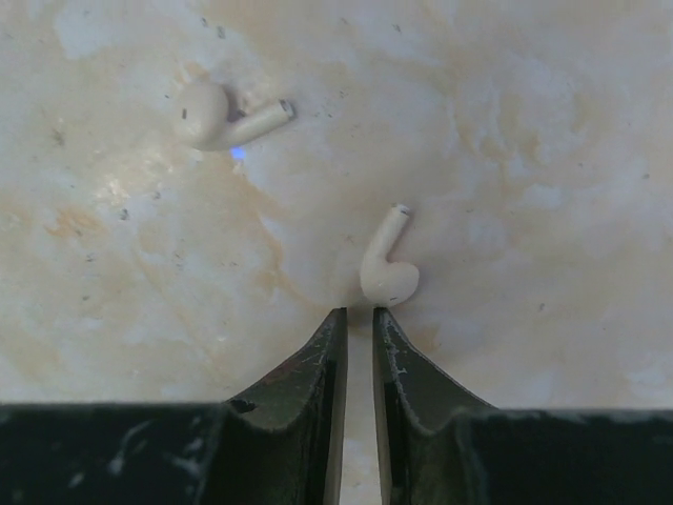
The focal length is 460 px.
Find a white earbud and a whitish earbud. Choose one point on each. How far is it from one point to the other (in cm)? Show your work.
White earbud: at (389, 279), depth: about 15.0 cm
Whitish earbud: at (206, 132), depth: about 12.1 cm
Difference across the image: about 6.4 cm
Depth difference = 15.0 - 12.1 = 2.9 cm
Distance = sqrt(difference across the image^2 + depth difference^2) = sqrt(6.4^2 + 2.9^2) = 7.0 cm
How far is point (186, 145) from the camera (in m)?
0.133
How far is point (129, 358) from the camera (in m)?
0.151
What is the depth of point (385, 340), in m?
0.112
